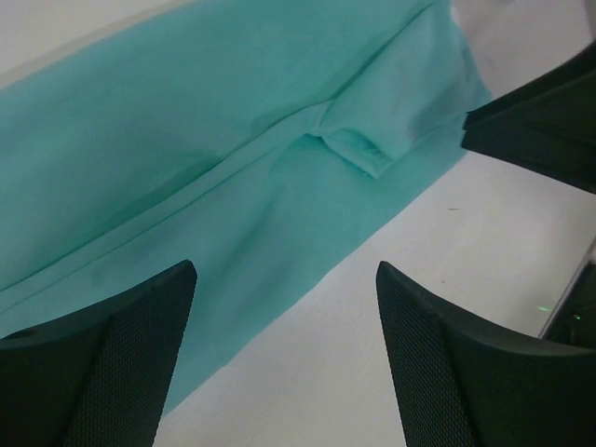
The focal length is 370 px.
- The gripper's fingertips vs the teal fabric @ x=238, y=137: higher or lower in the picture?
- In the picture, the gripper's fingertips appear lower than the teal fabric @ x=238, y=137.
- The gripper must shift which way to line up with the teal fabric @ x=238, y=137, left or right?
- Left for the teal fabric.
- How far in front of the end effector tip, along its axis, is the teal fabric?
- Still 108 millimeters.
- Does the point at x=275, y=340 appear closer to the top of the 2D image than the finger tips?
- No.
